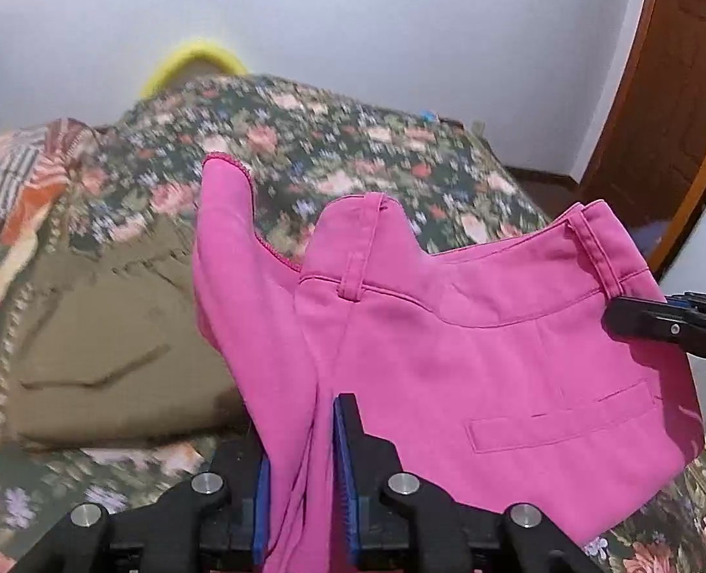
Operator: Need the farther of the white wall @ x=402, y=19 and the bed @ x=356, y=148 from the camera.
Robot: That's the white wall.
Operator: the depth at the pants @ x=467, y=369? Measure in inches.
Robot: The depth is 6.1 inches.
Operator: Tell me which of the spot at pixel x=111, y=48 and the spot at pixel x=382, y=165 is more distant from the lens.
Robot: The spot at pixel x=111, y=48 sits farther back.
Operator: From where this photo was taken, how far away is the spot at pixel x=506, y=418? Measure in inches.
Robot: The spot at pixel x=506, y=418 sits about 5.7 inches away.
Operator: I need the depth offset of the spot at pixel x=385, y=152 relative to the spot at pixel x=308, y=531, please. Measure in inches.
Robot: That's about 18.2 inches.
